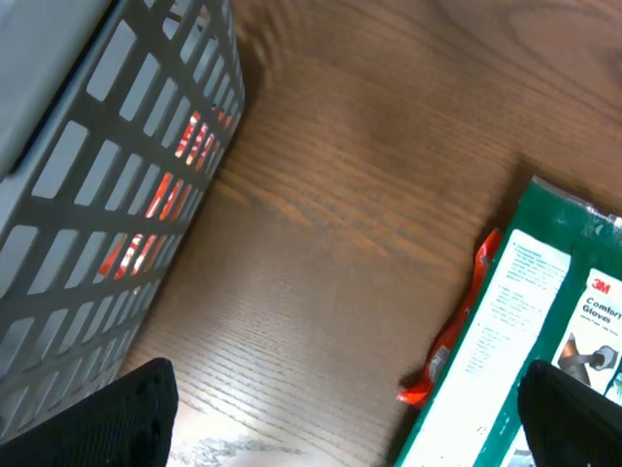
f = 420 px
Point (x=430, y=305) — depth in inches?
14.3 inches
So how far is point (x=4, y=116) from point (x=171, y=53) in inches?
3.6 inches
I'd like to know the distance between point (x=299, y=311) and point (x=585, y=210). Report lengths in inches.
9.8 inches
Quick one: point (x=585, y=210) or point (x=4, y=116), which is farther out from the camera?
point (x=585, y=210)
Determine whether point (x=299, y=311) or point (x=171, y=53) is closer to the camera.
point (x=171, y=53)
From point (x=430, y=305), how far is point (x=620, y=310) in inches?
5.8 inches
